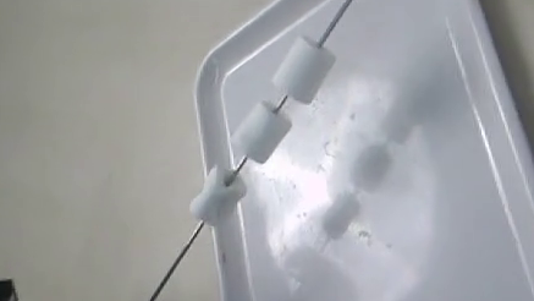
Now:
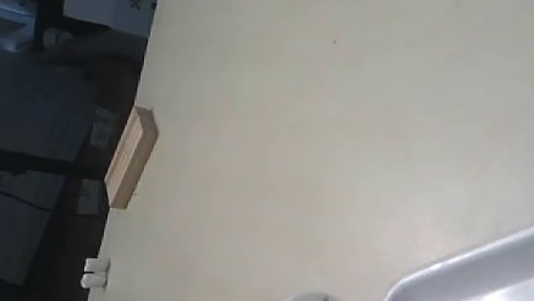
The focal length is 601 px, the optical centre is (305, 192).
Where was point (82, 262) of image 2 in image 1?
out of view
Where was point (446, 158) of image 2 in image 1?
out of view
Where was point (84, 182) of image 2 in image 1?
out of view
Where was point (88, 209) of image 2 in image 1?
out of view
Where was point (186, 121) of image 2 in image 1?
out of view
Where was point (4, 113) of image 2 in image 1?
out of view
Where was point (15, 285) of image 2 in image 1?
out of view
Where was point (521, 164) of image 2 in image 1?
out of view
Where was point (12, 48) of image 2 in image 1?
out of view
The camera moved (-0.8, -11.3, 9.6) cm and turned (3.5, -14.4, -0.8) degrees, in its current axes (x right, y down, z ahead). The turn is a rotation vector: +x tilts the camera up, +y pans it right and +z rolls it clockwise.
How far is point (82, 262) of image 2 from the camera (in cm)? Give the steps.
In image 1: out of view, so can't triangulate
Depth ~ 178.2 cm
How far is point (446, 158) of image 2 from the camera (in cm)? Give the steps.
In image 1: out of view, so can't triangulate
Depth ~ 30.5 cm
